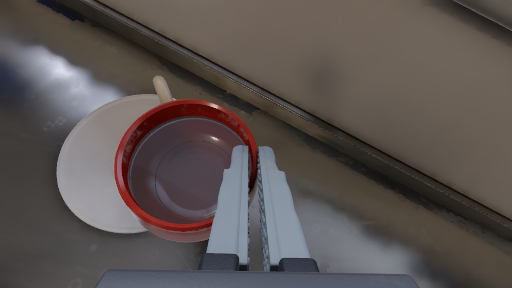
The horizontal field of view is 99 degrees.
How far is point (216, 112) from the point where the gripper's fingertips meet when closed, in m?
0.04

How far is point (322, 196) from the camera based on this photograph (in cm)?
27.0

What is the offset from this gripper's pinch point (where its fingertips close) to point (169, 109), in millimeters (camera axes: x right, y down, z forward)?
(-61, -34, -6)

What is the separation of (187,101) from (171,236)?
0.309ft

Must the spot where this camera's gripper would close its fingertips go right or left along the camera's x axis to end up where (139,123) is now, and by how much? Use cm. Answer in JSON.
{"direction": "left", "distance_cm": 7.6}

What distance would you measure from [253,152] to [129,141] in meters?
0.08

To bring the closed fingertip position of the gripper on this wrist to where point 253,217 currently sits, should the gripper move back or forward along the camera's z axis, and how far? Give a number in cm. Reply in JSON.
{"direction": "forward", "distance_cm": 7.7}

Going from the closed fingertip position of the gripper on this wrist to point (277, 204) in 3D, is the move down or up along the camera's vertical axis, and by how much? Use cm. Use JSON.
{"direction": "down", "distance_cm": 1.8}

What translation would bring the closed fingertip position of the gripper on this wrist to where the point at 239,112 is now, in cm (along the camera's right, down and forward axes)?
(-1.9, -5.1, 12.5)

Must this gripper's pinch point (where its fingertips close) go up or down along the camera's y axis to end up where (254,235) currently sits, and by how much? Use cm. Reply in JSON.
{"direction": "down", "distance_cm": 8.9}

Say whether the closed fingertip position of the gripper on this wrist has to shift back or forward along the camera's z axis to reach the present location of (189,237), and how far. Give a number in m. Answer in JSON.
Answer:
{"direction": "back", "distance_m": 0.019}

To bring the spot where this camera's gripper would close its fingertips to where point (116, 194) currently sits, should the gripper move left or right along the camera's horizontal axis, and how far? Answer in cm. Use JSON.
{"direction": "left", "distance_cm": 13.5}

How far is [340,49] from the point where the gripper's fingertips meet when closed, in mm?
121

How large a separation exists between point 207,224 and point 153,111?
0.09m

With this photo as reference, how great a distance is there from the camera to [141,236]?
0.22 meters

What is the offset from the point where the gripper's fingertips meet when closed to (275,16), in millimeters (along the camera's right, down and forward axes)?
(20, -121, 26)

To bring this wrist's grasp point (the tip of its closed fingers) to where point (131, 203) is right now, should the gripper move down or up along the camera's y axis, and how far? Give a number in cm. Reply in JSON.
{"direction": "down", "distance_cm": 2.6}

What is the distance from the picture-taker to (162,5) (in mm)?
241

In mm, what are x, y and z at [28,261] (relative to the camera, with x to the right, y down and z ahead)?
(-200, 103, 194)

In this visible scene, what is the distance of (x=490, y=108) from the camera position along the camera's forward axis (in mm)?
177
